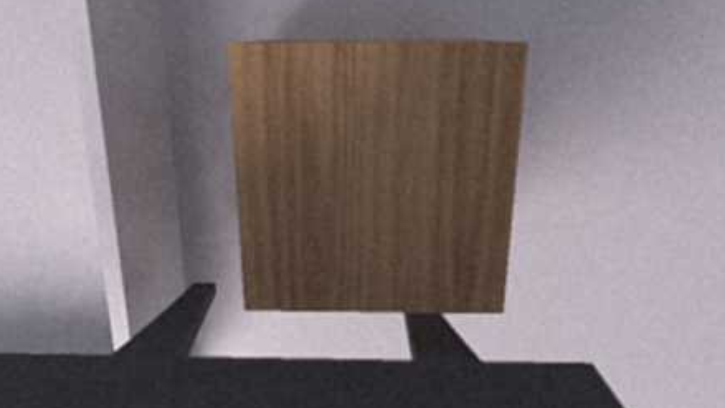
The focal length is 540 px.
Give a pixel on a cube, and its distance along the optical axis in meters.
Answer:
(375, 172), 0.111 meters

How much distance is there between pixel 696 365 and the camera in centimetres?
19.2

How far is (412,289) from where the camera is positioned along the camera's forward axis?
0.391ft

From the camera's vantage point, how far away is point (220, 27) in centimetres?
15.7

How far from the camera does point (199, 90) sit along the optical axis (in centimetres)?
16.3

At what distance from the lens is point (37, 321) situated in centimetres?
18.3

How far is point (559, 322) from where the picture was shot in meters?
0.19

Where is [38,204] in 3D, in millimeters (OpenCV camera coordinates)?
(-104, 0, 171)

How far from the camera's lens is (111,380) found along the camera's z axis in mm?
91

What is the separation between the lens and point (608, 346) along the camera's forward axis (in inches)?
7.46

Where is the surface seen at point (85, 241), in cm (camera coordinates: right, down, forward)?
(-9.1, 1.2, 17.4)
